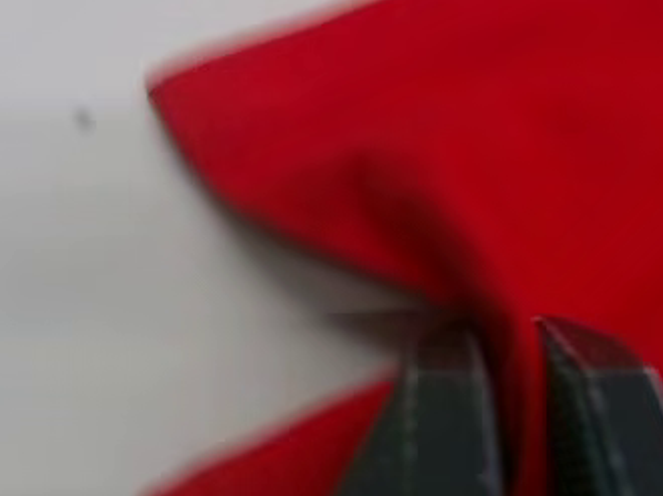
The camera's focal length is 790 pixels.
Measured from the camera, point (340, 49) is 12.3 cm away.
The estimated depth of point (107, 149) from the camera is 12.2 cm.
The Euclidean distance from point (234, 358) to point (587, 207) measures 5.2 cm.
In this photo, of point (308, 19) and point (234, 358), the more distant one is point (308, 19).
